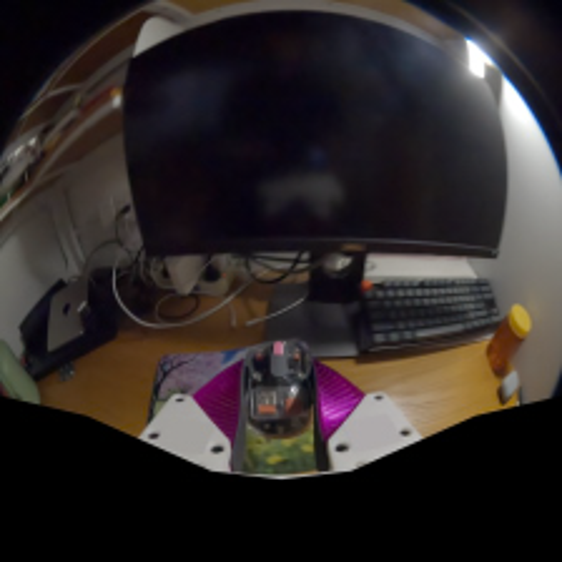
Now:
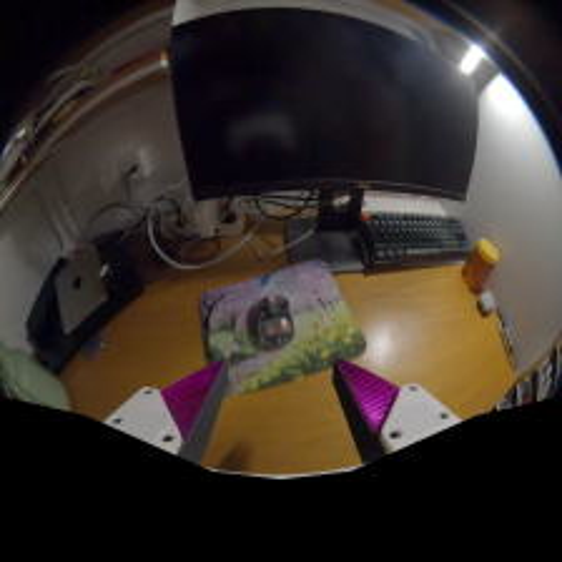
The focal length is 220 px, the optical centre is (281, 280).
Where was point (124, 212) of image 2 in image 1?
[121, 250]
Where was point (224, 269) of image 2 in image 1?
[193, 334]
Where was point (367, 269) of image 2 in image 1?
[362, 355]
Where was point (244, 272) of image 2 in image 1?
[211, 341]
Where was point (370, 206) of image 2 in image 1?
[377, 271]
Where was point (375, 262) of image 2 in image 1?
[370, 348]
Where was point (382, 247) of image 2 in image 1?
[383, 328]
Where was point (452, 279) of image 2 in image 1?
[474, 362]
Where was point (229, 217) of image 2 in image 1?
[211, 274]
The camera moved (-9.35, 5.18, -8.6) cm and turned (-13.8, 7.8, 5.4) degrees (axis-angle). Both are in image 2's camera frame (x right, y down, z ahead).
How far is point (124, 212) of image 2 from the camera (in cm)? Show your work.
Match in image 1: (121, 250)
Lens distortion: too large to triangulate
Depth: about 54.2 cm
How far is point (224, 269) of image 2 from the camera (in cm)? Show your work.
Match in image 1: (193, 334)
Lens distortion: too large to triangulate
Depth: about 46.7 cm
